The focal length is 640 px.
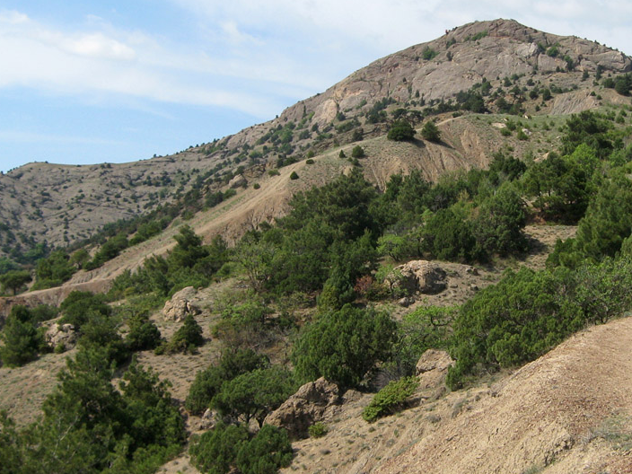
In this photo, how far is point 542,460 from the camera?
761 cm

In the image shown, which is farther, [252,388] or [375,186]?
[375,186]

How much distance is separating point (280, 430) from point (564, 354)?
28.4 feet

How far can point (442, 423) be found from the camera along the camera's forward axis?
11305mm

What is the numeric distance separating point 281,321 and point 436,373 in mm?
16016

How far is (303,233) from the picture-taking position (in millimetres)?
38891

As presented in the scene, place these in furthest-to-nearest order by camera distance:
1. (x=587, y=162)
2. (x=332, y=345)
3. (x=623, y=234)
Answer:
(x=587, y=162) > (x=623, y=234) > (x=332, y=345)

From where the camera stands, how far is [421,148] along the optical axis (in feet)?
203

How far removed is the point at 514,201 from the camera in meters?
35.8

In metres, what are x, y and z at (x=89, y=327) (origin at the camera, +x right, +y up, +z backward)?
(-11.28, -4.56, -34.22)

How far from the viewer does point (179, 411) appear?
26.5 m

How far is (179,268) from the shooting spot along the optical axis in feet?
154

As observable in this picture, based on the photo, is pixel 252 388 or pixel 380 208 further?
pixel 380 208

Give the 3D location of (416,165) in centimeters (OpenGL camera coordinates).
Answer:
(954, 677, -5999)

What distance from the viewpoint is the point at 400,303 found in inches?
1210

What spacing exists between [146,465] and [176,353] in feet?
36.4

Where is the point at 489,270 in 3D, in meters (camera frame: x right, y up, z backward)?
(9.31, -1.81, -33.39)

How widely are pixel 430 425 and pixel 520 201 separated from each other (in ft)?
89.4

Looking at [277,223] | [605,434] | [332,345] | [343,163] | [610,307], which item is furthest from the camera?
[343,163]

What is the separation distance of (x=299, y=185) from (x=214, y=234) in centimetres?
861

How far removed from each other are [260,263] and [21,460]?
2001 centimetres

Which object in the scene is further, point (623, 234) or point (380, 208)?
point (380, 208)

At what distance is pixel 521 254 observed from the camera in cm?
3415
